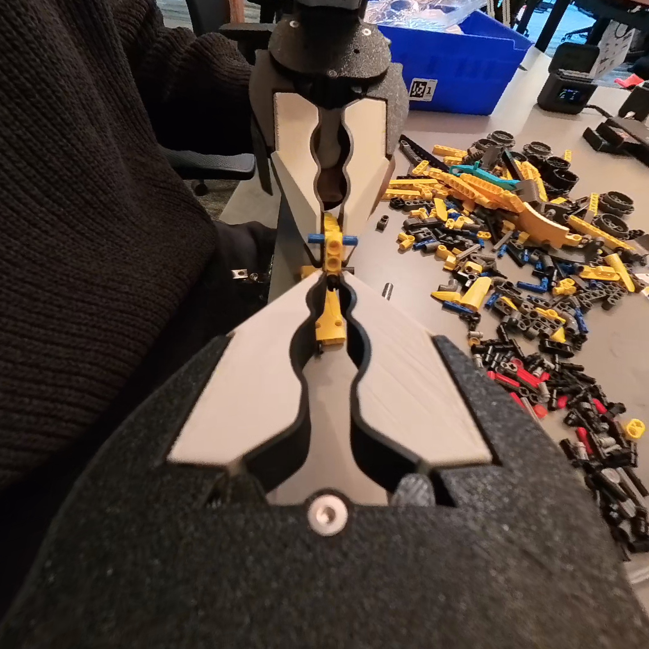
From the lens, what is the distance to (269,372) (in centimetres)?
8.5

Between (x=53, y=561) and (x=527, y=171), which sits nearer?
(x=53, y=561)

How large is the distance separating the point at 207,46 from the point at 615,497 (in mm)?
452

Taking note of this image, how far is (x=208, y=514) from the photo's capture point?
55 mm

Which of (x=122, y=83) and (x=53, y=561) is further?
(x=122, y=83)

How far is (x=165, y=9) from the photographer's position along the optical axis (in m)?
3.227

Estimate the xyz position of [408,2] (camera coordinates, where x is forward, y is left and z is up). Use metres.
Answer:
(0.428, -0.117, 0.446)

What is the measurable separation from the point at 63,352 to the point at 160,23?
32.0 cm

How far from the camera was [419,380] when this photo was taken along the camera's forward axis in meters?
0.082

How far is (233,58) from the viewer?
11.84 inches

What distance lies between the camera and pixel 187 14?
3190 mm

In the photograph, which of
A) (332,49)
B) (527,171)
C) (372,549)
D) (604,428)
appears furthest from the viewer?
(527,171)

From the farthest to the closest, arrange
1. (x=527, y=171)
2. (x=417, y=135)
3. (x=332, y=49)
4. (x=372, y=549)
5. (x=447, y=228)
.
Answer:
(x=417, y=135), (x=527, y=171), (x=447, y=228), (x=332, y=49), (x=372, y=549)

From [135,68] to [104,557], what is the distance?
0.382 metres

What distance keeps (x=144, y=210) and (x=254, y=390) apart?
0.205 m

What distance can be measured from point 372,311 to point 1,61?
0.190 m

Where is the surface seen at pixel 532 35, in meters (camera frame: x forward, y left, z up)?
(3.257, -2.219, 3.069)

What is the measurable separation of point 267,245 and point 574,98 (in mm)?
617

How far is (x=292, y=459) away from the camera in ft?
0.244

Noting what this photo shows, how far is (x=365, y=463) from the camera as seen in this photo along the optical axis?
7.8 cm

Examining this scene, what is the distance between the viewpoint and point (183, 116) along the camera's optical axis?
32.2 centimetres

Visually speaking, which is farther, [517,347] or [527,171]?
[527,171]

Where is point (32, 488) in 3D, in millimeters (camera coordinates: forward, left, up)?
(168, 138, -77)
